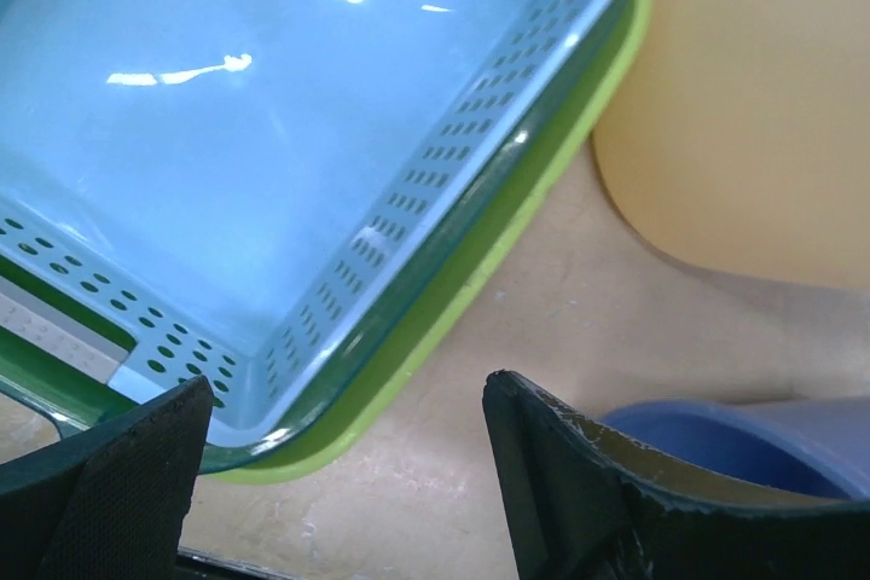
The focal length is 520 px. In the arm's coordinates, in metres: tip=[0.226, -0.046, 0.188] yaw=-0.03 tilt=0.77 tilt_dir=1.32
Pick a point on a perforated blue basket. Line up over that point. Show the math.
Perforated blue basket: pixel (208, 157)
Where the gripper would land: (329, 340)
Offset right in the picture ≈ -0.055 m
Offset up in the picture ≈ 0.085 m
Picture right, in the arm's axes = (cos(yaw), sin(yaw)) = (cos(-0.03), sin(-0.03)) = (1.000, -0.030)
Picture up, in the arm's axes = (-sin(yaw), cos(yaw)) = (0.030, 1.000)
Move = offset right × picture right + offset up × picture up = -0.055 × (1.000, -0.030) + 0.085 × (0.030, 1.000) = (-0.052, 0.087) m
New position = tip + move = (0.226, -0.046) + (-0.052, 0.087) = (0.174, 0.041) m
Distance to move = √((-0.052)² + 0.087²) = 0.101 m
Already lined up (within 0.02 m)? 0.101 ≥ 0.02, so no
